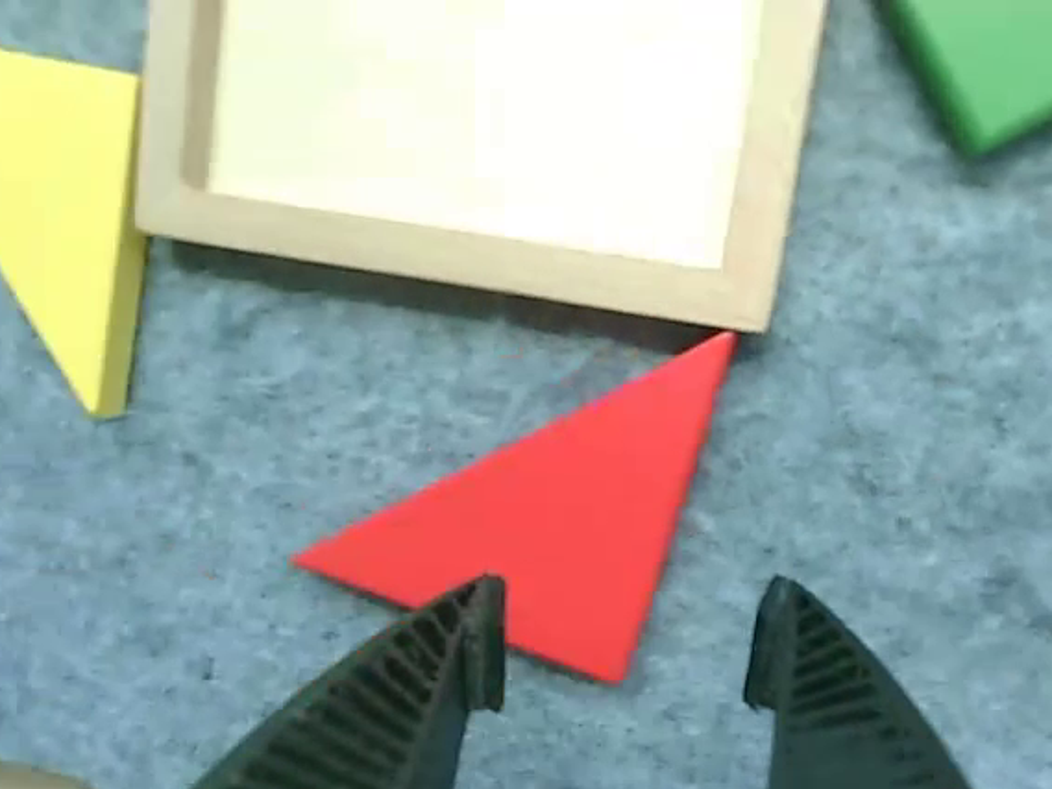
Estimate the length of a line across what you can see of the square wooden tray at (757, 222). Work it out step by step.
True size: about 12.4 cm
Opposite edges: (143, 74), (796, 168)
Apparent size = sqrt((796 - 143)^2 + (168 - 74)^2) = 660 px
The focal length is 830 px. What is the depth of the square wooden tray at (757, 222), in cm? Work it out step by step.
Distance = focal length * true size / apparent size = 830 * 12.4 / 660 = 15.6 cm
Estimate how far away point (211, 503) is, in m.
0.178
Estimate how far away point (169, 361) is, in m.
0.177
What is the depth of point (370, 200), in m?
0.161
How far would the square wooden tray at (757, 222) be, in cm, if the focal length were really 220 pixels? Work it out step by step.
Distance = focal length * true size / apparent size = 220 * 12.4 / 660 = 4.1 cm
